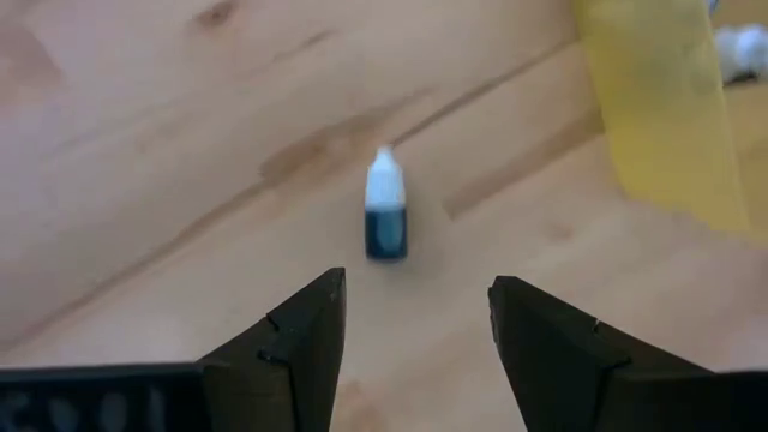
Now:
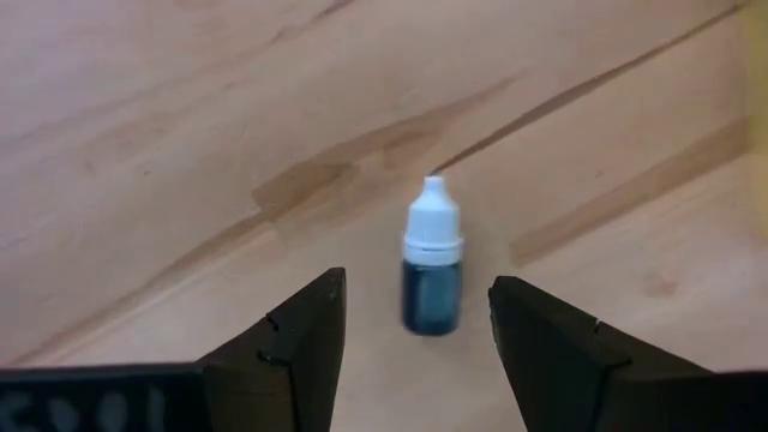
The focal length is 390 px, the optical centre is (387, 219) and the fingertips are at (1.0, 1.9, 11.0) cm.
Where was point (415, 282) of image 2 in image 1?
[374, 225]
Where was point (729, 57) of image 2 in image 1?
[579, 67]
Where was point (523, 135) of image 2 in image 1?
[444, 122]
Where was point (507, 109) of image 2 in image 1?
[430, 105]
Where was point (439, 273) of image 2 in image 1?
[391, 216]
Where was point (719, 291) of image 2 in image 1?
[603, 235]
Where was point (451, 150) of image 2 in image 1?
[395, 134]
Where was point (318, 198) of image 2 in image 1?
[306, 168]
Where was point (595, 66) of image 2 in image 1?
[488, 73]
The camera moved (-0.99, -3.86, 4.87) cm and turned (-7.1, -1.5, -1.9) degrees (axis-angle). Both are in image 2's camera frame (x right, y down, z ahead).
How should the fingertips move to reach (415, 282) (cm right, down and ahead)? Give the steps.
Same point in image 1: (374, 225)
Lens distortion: small
Corrected for the turn = (374, 225) rotated by (7.1, 1.5, 1.9) degrees = (385, 176)
Parallax in y = 176 − 282 = -106 px
Pixels from centre = 176 − 219 = -43 px
Depth = (focal length × move down − pixels from centre × move ahead) ÷ parallax = (390 × (-3.86) − (-43) × 4.87) ÷ (-106) = (-1505.4 − (-209.41)) ÷ (-106) = -1295.99 ÷ (-106) = 12.2 cm
Right of the camera = (x − centre x) × depth ÷ focal length = (415 − 387) × 12.2 ÷ 390 = 0.9 cm
Down from the camera = (y − centre y) × depth ÷ focal length = (282 − 219) × 12.2 ÷ 390 = 2.0 cm
Offset = (right, down, depth) − fingertips = (0.9, 2.0, 12.2) − (1.0, 1.9, 11.0) = (-0.1, 0.1, 1.2) cm
Would closing now pinch that exact spot? maybe
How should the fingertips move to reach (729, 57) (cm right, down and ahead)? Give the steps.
Same point in image 1: (579, 67)
Lens distortion: small
Corrected for the turn = (579, 67) rotated by (7.1, 1.5, 1.9) degrees = (610, 13)
Parallax in x = 610 − 729 = -119 px
Pixels from centre = 610 − 387 = 223 px
Depth = (focal length × move right − pixels from centre × move ahead) ÷ parallax = (390 × (-0.99) − 223 × 4.87) ÷ (-119) = (-386.1 − 1086.01) ÷ (-119) = -1472.11 ÷ (-119) = 12.4 cm
Right of the camera = (x − centre x) × depth ÷ focal length = (729 − 387) × 12.4 ÷ 390 = 10.9 cm
Down from the camera = (y − centre y) × depth ÷ focal length = (57 − 219) × 12.4 ÷ 390 = -5.2 cm
Offset = (right, down, depth) − fingertips = (10.9, -5.2, 12.4) − (1.0, 1.9, 11.0) = (9.9, -7.1, 1.4) cm
Would closing now pinch that exact spot? no
